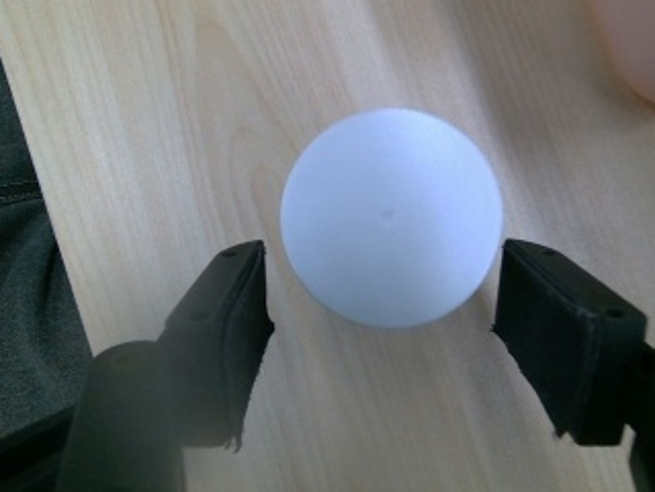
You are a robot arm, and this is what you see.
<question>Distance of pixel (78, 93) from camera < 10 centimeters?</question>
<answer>No</answer>
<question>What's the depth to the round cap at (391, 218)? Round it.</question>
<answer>8 centimeters</answer>
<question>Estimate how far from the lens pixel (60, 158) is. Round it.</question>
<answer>15 centimeters</answer>
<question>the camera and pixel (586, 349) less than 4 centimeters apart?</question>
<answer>No</answer>
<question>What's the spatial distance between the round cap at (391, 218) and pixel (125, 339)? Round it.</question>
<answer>11 centimeters</answer>
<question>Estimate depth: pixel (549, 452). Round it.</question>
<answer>13 centimeters</answer>
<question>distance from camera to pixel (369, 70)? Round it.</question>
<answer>13 centimeters</answer>
